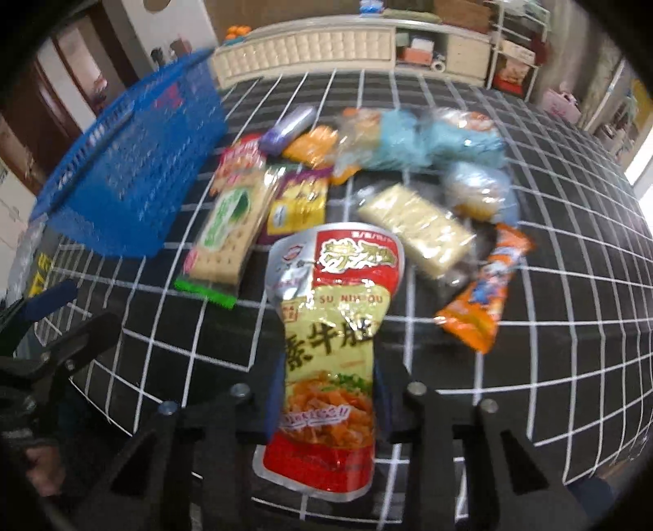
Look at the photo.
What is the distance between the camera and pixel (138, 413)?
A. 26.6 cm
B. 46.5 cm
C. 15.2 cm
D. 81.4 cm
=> C.
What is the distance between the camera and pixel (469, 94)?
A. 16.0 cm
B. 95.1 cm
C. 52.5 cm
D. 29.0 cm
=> D.
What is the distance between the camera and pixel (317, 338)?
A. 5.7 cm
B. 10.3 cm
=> B.
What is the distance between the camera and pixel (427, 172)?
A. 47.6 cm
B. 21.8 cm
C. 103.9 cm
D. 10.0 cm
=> B.
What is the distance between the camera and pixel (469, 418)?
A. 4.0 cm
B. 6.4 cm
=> B.
